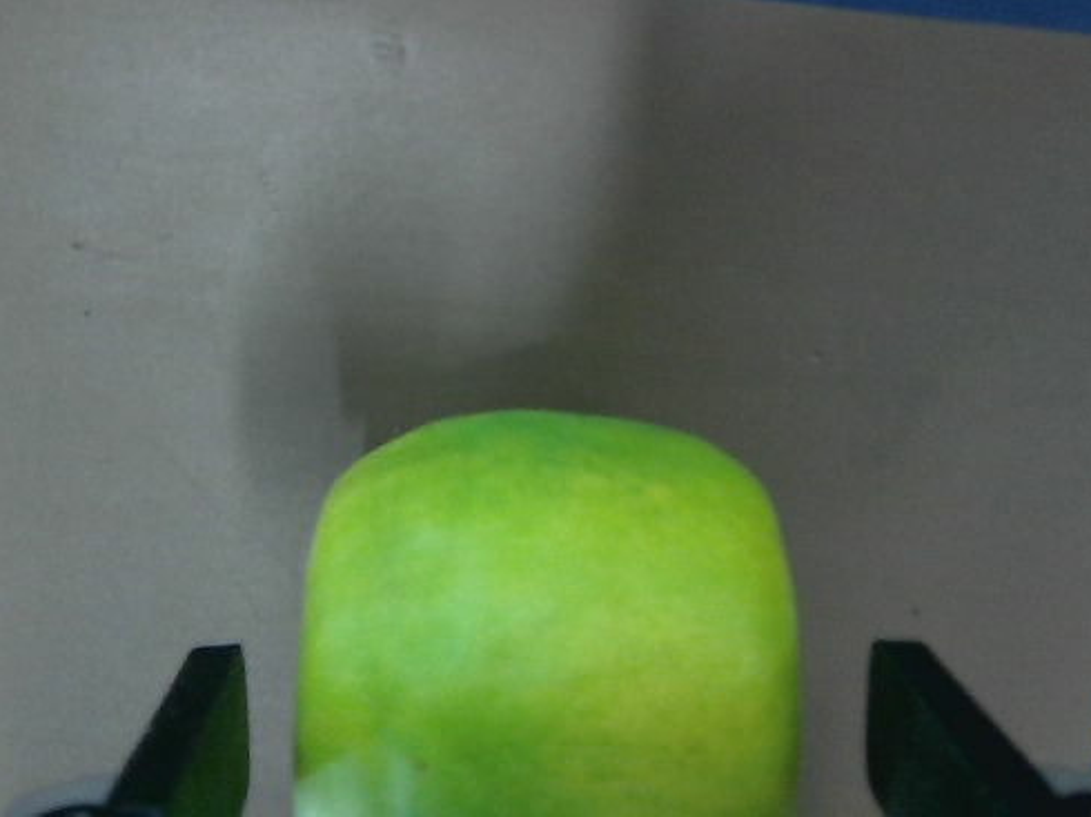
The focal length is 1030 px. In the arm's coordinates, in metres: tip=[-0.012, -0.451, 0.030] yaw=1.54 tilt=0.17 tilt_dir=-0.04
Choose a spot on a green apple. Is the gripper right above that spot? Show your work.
Green apple: pixel (555, 606)
Where the gripper would land: (549, 549)
Offset right in the picture ≈ -0.004 m
Offset up in the picture ≈ 0.029 m (as if seen from straight overhead; perspective puts the point's pixel below the landing spot)
Picture right, in the arm's axes = (cos(yaw), sin(yaw)) = (cos(1.54), sin(1.54)) = (0.031, 1.000)
Picture up, in the arm's axes = (-sin(yaw), cos(yaw)) = (-1.000, 0.031)
Move = offset right · picture right + offset up · picture up = -0.004 · (0.031, 1.000) + 0.029 · (-1.000, 0.031) = (-0.029, -0.003) m
Goal = tip + move = (-0.012, -0.451) + (-0.029, -0.003) = (-0.041, -0.454) m
Length of the move = √((-0.029)² + (-0.003)²) = 0.029 m
Lined up (within 0.02 m)? 0.029 ≥ 0.02, so no
